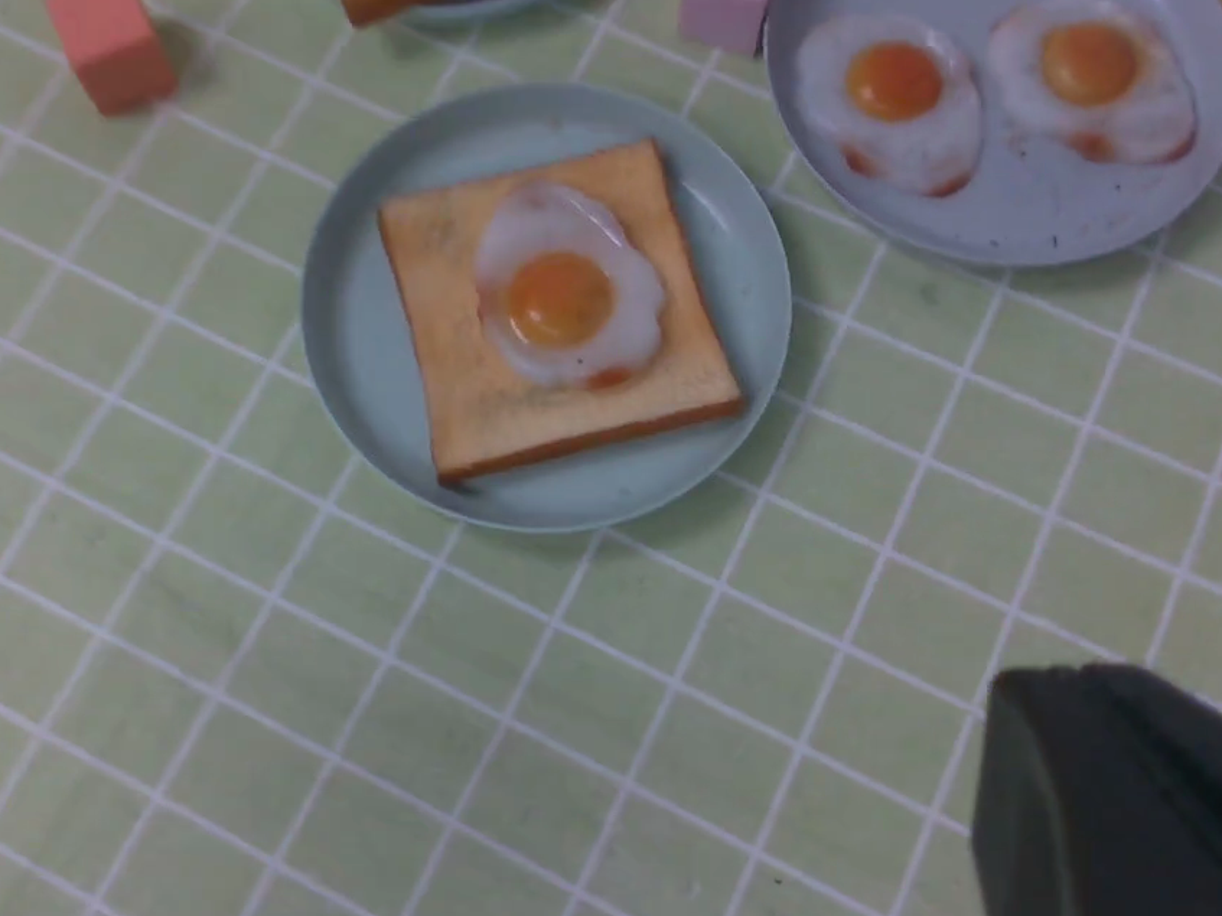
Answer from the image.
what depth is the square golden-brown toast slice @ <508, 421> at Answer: 18.8 inches
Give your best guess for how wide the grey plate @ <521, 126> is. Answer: 7.4 inches
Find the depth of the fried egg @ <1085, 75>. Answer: 21.1 inches
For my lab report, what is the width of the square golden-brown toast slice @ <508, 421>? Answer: 4.2 inches
